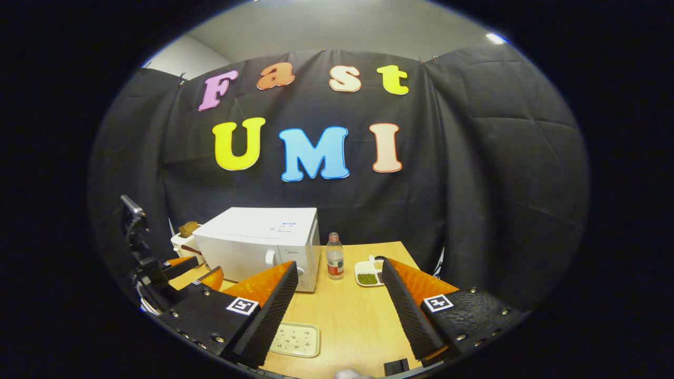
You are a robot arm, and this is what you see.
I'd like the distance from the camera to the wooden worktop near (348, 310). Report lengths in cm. 39
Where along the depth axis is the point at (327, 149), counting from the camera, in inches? 32
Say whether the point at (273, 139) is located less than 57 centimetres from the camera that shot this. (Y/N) N.
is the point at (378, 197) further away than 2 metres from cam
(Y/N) N.
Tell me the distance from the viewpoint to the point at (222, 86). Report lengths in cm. 66
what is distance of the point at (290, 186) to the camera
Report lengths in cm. 83
